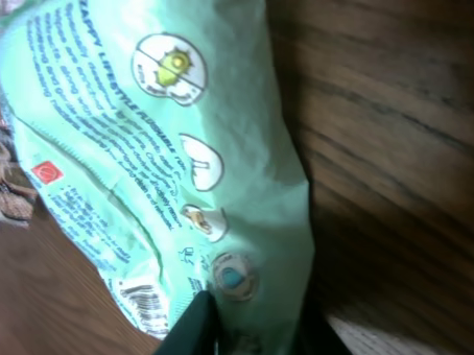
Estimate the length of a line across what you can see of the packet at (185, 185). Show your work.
Actual size ≈ 7.0 cm
Opposite edges: (42, 198), (304, 175)
Size in the image = √((304 - 42)² + (198 - 175)²) = 263 px
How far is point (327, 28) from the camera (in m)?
0.076
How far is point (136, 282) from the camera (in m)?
0.098
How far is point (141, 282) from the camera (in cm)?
9.7
